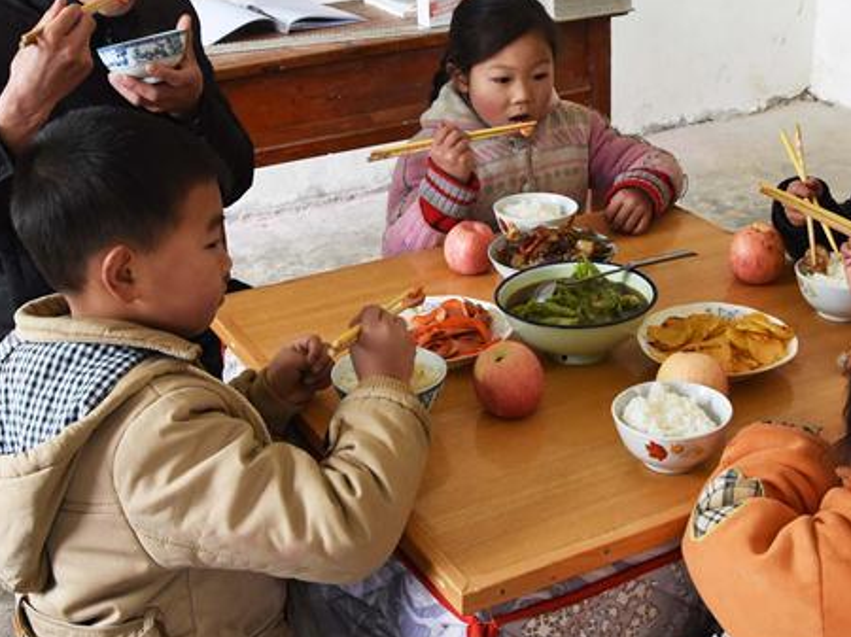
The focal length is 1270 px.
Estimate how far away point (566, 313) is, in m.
1.65
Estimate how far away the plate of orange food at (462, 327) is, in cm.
165.7
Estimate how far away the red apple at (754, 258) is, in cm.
180.5
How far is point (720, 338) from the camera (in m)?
1.60
